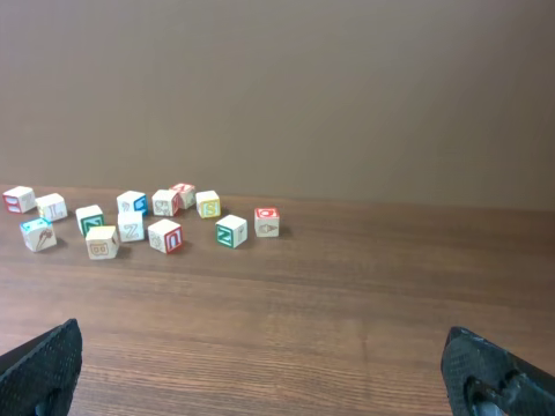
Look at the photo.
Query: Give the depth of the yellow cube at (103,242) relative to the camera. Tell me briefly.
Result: Measured from the camera, the yellow cube at (103,242) is 45.0cm away.
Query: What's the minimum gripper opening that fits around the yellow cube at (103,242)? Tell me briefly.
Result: Side to side, the width of the yellow cube at (103,242) is about 3.8cm.
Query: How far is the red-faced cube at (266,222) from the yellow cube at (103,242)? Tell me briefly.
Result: As the crow flies, the red-faced cube at (266,222) to the yellow cube at (103,242) is 20.5cm.
